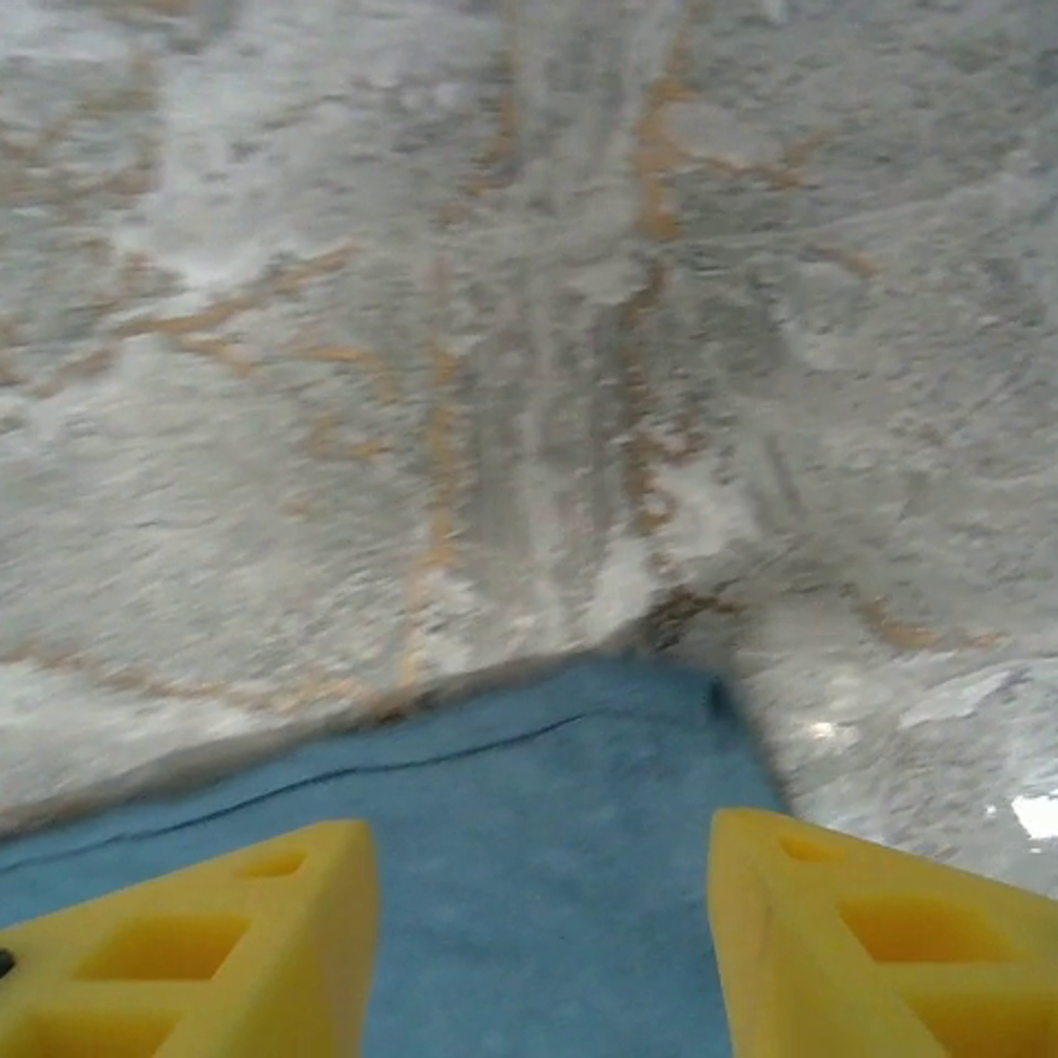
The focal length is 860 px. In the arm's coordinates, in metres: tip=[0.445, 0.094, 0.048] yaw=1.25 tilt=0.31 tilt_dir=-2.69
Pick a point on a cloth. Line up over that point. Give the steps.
Cloth: pixel (536, 814)
Spot straight below the gripper: (585, 736)
Error right in the picture ≈ -0.007 m
Error up in the picture ≈ -0.014 m
Picture right, in the arm's axes = (cos(yaw), sin(yaw)) = (cos(1.25), sin(1.25)) = (0.315, 0.949)
Picture up, in the arm's axes = (-sin(yaw), cos(yaw)) = (-0.949, 0.315)
Move = error right * picture right + error up * picture up = -0.007 * (0.315, 0.949) + (-0.014) * (-0.949, 0.315) = (0.011, -0.011) m
Goal = tip + move = (0.445, 0.094) + (0.011, -0.011) = (0.456, 0.083) m
Distance to move = sqrt(0.011^2 + (-0.011)^2) = 0.016 m
Lined up before the move (within 0.02 m)? 0.016 < 0.02, so yes
